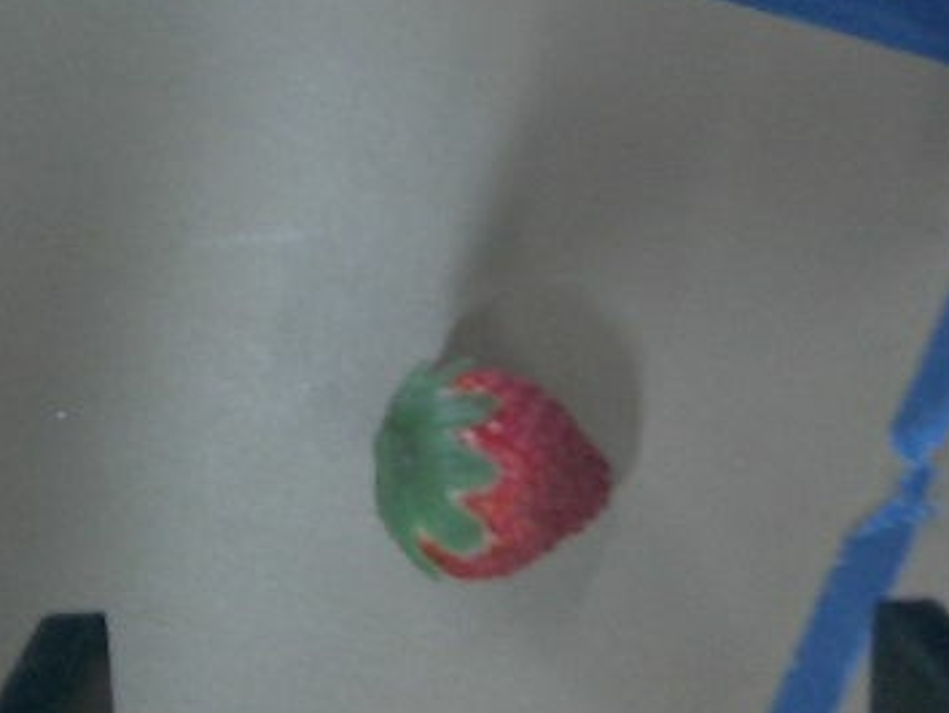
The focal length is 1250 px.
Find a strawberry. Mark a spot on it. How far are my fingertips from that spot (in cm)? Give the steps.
Where the fingertips would meet: at (483, 636), depth ≈ 16.0 cm
Strawberry: at (487, 472), depth ≈ 17.1 cm
Ahead = object depth − fingertip depth = 17.1 − 16.0 = 1.1 cm
Right of the fingertips ≈ 0.1 cm
Down from the fingertips ≈ -1.9 cm
Distance = √(ahead² + right² + down²) = √(1.1² + 0.1² + (-1.9)²) = 2.2 cm
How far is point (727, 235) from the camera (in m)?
0.184
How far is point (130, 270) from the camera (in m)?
0.205
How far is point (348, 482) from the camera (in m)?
0.207
